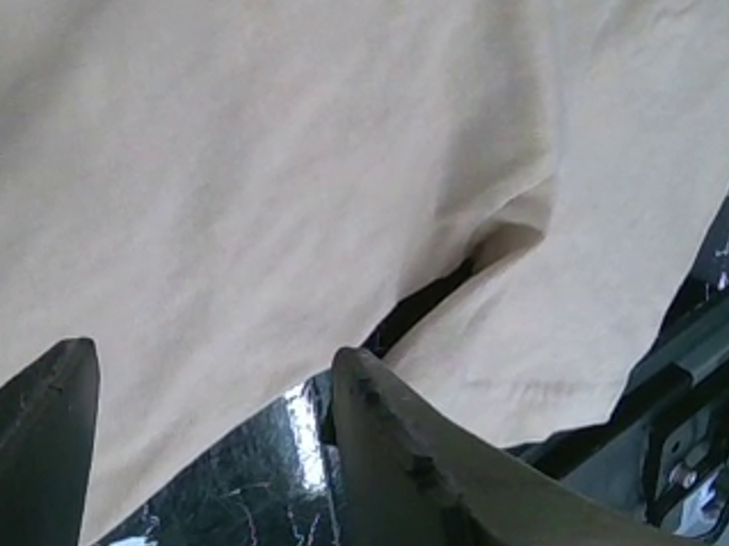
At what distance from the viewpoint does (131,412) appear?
0.227 meters

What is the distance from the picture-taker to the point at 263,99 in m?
0.212

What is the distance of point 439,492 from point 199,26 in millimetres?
136

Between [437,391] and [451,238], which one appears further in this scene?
[437,391]

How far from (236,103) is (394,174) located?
61mm

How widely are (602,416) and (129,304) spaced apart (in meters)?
0.260

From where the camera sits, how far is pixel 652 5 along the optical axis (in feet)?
0.977

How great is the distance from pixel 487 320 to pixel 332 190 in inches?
3.95

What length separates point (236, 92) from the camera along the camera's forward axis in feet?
0.676

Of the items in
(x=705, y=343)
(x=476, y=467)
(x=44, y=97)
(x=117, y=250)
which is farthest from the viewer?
(x=705, y=343)

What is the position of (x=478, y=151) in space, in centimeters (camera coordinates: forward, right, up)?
(26.5, 3.2, 3.5)

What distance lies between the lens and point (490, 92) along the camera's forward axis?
0.258 m

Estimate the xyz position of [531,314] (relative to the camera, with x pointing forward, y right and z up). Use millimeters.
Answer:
(335, 59, -15)

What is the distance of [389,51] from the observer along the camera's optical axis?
23.1cm

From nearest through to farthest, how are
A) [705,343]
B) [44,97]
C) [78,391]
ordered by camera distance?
[78,391] < [44,97] < [705,343]

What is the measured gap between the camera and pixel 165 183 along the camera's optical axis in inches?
8.02

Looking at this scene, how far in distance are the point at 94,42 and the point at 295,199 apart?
73 millimetres

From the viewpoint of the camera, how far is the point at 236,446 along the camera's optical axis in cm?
26.2

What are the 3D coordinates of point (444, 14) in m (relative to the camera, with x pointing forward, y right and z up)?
(0.237, 0.020, 0.068)

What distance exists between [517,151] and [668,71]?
9.5 cm

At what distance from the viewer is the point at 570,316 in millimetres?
354

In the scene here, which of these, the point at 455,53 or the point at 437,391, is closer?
the point at 455,53

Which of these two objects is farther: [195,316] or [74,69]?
[195,316]
